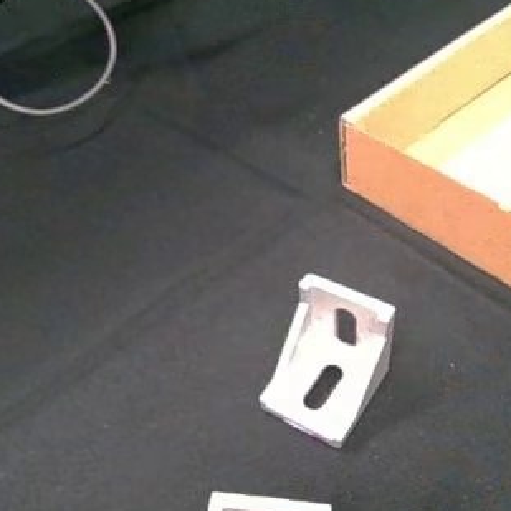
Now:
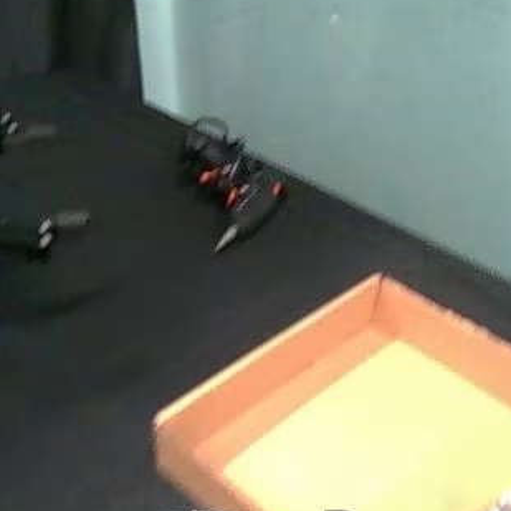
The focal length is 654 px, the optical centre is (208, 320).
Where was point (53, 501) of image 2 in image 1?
[231, 228]
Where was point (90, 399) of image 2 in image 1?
[256, 132]
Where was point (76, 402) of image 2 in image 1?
[242, 136]
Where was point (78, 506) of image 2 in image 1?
[258, 230]
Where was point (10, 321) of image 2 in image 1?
[159, 70]
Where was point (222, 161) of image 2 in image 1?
out of view
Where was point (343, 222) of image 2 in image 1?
out of view
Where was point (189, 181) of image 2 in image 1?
out of view
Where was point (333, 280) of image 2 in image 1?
out of view
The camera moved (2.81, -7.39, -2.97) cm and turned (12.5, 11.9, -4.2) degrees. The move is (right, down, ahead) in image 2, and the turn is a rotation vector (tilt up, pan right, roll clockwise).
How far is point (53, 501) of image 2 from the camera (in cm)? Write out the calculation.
Match in image 1: (231, 228)
Lens distortion: small
Corrected for the turn = (231, 228) rotated by (-12.5, -11.9, 4.2) degrees = (95, 368)
Parallax in y = 368 - 501 = -133 px
Pixels from centre = 368 - 320 = 48 px
Depth = (focal length * move down - pixels from centre * move ahead) / parallax = (654 * (-7.39) - 48 * (-2.97)) / (-133) = (-4833.06 - (-142.56)) / (-133) = -4690.5 / (-133) = 35.3 cm
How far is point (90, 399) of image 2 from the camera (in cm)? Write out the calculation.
Match in image 1: (256, 132)
Lens distortion: small
Corrected for the turn = (256, 132) rotated by (-12.5, -11.9, 4.2) degrees = (128, 278)
Parallax in y = 278 - 399 = -121 px
Pixels from centre = 278 - 320 = -42 px
Depth = (focal length * move down - pixels from centre * move ahead) / parallax = (654 * (-7.39) - (-42) * (-2.97)) / (-121) = (-4833.06 - 124.74) / (-121) = -4957.8 / (-121) = 41.0 cm
